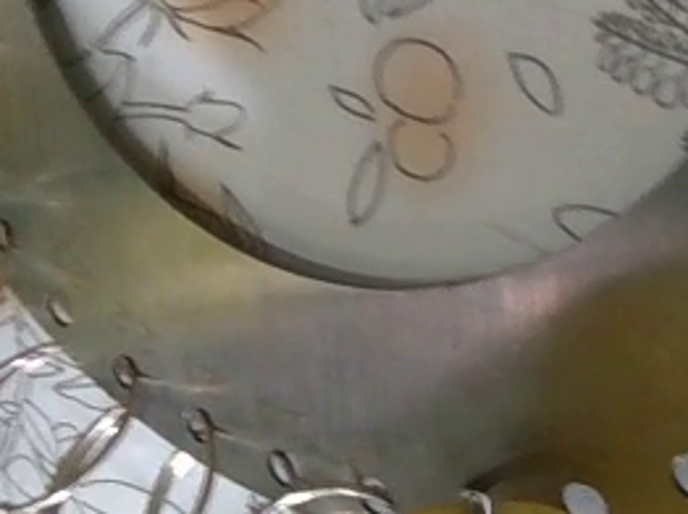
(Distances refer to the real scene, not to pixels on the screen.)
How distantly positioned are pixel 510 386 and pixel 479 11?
0.114 ft

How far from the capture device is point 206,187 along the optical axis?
112mm

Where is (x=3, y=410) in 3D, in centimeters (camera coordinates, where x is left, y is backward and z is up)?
(4.4, -14.2, -2.0)

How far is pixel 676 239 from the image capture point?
8.3cm

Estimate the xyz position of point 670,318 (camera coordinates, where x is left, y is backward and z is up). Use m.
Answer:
(-0.028, -0.085, -0.005)

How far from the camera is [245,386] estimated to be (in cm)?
11.5

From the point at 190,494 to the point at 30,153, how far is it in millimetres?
44

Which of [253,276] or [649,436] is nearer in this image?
[649,436]

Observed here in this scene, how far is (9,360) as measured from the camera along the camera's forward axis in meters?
0.14

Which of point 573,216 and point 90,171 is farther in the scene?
point 90,171

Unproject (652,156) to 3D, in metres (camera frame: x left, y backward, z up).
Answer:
(-0.026, -0.083, 0.008)

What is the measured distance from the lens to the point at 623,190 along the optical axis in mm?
86

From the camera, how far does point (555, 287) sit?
90mm

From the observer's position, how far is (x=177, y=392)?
0.12 meters

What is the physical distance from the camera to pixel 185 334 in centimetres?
11.8

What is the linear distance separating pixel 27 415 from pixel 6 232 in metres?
0.03

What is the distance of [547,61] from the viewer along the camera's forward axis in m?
0.09

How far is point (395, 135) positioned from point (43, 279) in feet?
0.18

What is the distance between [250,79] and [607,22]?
0.127 feet

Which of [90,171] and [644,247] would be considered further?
[90,171]

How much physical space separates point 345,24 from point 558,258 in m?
0.03
